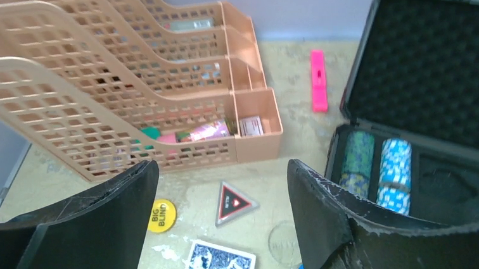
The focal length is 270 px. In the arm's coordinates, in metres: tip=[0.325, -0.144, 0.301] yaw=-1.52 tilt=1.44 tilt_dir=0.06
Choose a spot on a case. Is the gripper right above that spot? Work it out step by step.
Case: at (422, 90)
Where the gripper would land: (241, 250)
Gap right in the picture ~ 0.288 m
Gap up in the picture ~ 0.211 m
Picture right, in the arm's axes = (cos(yaw), sin(yaw)) = (cos(-1.52), sin(-1.52)) = (0.051, -0.999)
Picture up, in the arm's axes = (-sin(yaw), cos(yaw)) = (0.999, 0.051)
Move = gap right * picture right + gap up * picture up = 0.288 * (0.051, -0.999) + 0.211 * (0.999, 0.051) = (0.225, -0.277) m
Goal = tip + move = (0.325, -0.144) + (0.225, -0.277) = (0.550, -0.421) m
Distance to move = sqrt(0.225**2 + (-0.277)**2) = 0.357 m
Lined up (within 0.02 m)? 0.357 >= 0.02, so no
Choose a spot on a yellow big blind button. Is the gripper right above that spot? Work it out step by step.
Yellow big blind button: at (163, 210)
Where the gripper would land: (241, 250)
Gap right in the picture ~ -0.118 m
Gap up in the picture ~ 0.060 m
Picture right, in the arm's axes = (cos(yaw), sin(yaw)) = (cos(-1.52), sin(-1.52)) = (0.051, -0.999)
Picture up, in the arm's axes = (-sin(yaw), cos(yaw)) = (0.999, 0.051)
Move = gap right * picture right + gap up * picture up = -0.118 * (0.051, -0.999) + 0.060 * (0.999, 0.051) = (0.054, 0.121) m
Goal = tip + move = (0.325, -0.144) + (0.054, 0.121) = (0.379, -0.023) m
Distance to move = sqrt(0.054**2 + 0.121**2) = 0.133 m
Lined up (within 0.02 m)? 0.133 >= 0.02, so no
